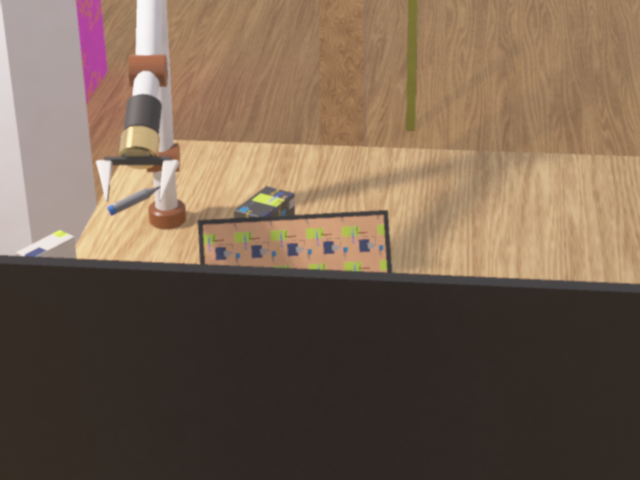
the marker at 131,200 camera depth: 227 centimeters.
the point at 266,342 or the point at 43,248 in front: The point at 266,342.
the point at 305,201 depth estimate: 284 centimeters.
the point at 28,267 distance from the marker at 131,200: 58 centimeters.
range to the point at 28,267: 170 centimeters.
lens-to-point at 108,151 distance: 502 centimeters.
